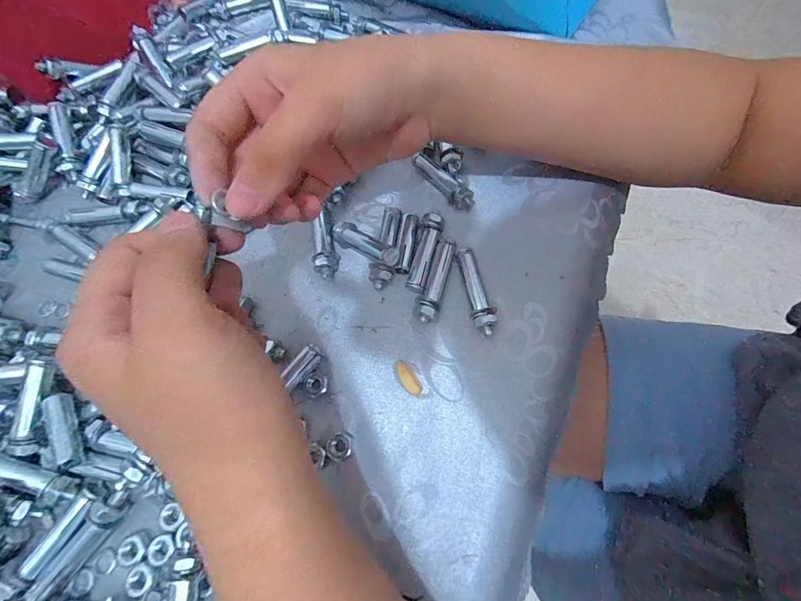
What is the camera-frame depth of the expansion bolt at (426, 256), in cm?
24.2
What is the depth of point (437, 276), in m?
0.230
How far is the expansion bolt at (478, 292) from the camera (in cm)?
23.1
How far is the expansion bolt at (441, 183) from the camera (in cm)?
26.3
